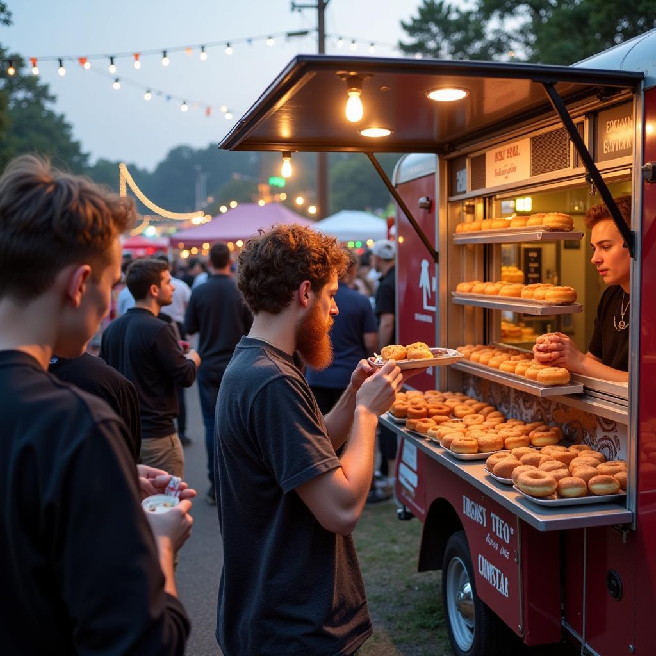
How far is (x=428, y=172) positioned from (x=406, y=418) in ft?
6.15

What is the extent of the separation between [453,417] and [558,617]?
4.56 ft

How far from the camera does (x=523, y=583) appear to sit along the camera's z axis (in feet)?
10.6

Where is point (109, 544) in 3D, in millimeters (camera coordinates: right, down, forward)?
(-386, 383, 1222)

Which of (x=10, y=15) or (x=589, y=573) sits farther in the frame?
(x=10, y=15)

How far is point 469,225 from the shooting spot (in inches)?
177

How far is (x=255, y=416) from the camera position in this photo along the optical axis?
217cm

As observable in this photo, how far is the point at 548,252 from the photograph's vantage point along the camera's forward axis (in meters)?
5.28

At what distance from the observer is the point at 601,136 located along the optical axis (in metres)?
3.10

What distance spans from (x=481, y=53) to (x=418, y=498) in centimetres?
2624

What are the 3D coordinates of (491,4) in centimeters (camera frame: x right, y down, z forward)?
(577, -1139, 2433)

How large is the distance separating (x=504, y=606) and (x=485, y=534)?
38cm

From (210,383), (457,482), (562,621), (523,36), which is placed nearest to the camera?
(562,621)

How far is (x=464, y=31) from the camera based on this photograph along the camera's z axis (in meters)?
28.1

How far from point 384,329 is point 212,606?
11.6 ft

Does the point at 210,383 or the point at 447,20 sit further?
the point at 447,20

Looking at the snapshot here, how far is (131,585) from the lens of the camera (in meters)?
1.23

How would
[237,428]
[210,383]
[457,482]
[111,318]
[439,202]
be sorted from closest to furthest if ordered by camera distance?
[237,428], [457,482], [439,202], [210,383], [111,318]

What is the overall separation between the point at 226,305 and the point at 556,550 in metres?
4.61

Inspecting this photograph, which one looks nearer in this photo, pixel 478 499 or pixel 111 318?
pixel 478 499

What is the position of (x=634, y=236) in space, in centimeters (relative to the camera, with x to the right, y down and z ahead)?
(122, -36, 275)

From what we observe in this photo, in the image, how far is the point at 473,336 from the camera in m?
4.90

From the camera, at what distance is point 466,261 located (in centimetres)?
490
